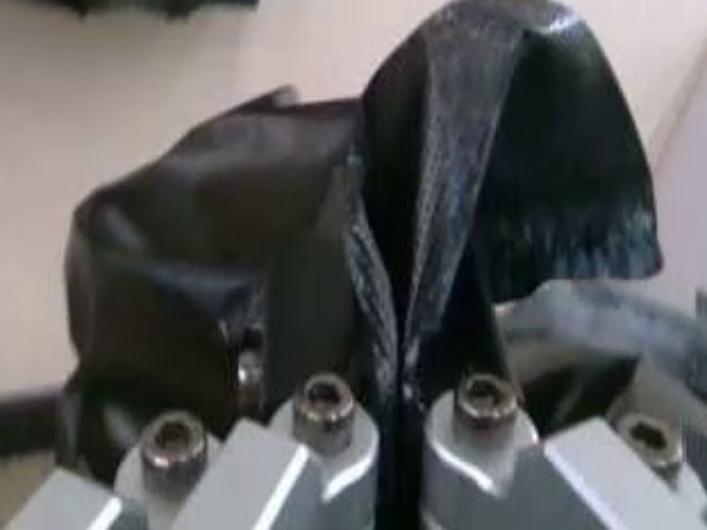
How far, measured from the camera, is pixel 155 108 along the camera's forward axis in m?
0.56

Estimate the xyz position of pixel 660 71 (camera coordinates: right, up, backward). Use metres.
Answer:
(0.395, 0.188, -0.974)

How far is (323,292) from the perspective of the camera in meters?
0.11

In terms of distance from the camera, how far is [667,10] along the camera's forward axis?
0.92 m

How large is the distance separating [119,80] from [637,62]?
664 mm

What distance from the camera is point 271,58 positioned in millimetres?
606

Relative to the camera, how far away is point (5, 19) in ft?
1.53

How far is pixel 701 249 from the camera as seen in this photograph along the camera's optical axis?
3.423 ft

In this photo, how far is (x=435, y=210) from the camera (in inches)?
4.41

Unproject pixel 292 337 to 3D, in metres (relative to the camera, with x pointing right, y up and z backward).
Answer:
(-0.009, -0.008, -0.111)

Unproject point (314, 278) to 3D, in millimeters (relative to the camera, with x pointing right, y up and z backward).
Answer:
(-6, -2, -114)

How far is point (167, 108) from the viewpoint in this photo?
1.867ft

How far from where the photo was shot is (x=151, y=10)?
47.6 centimetres
